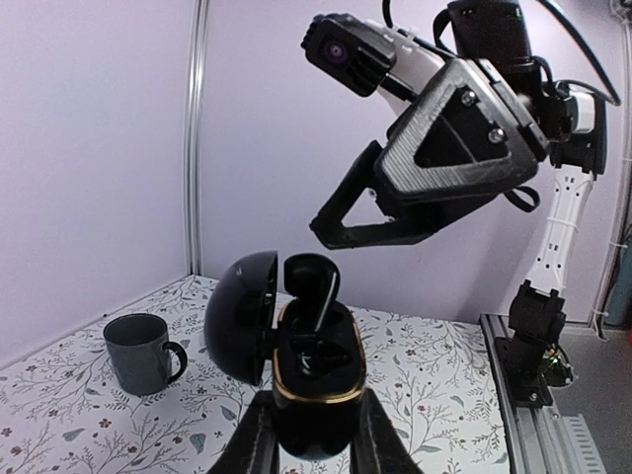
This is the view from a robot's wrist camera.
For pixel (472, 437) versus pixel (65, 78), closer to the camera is pixel (472, 437).
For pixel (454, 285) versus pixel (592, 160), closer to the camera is pixel (592, 160).
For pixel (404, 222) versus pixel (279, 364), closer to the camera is pixel (279, 364).
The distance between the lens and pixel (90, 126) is 52.1 centimetres.
